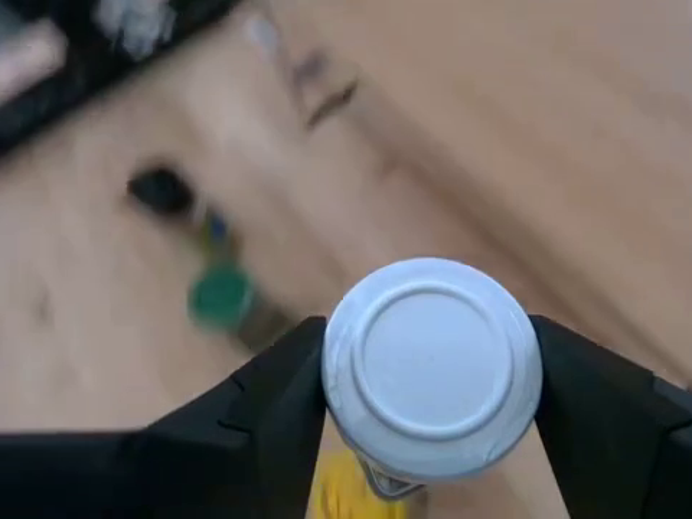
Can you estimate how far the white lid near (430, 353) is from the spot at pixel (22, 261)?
About 53.6 cm apart.
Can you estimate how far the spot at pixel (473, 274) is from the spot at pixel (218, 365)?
About 34.0 cm apart.
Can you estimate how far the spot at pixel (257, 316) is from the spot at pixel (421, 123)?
About 15.8 cm apart.
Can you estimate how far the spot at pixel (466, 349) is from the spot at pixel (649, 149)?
About 20.2 cm apart.
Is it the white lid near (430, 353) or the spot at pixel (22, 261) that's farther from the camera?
The farther one is the spot at pixel (22, 261).
